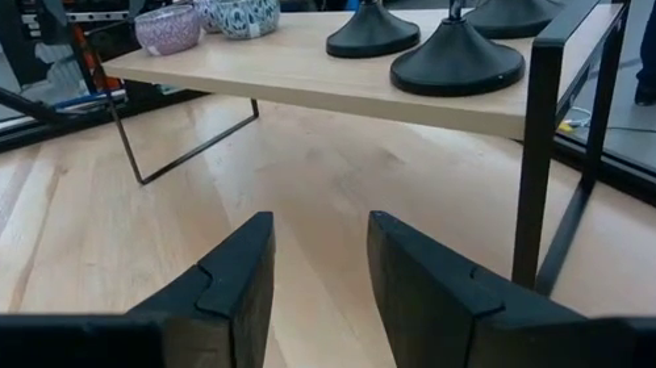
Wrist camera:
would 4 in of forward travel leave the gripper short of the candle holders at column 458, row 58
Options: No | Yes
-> Yes
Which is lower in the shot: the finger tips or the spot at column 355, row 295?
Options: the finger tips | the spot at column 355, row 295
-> the spot at column 355, row 295
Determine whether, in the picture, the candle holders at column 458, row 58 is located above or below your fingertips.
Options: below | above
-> above
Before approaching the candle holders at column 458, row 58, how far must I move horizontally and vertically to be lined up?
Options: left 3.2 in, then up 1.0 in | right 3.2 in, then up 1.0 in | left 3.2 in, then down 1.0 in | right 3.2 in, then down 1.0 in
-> right 3.2 in, then up 1.0 in
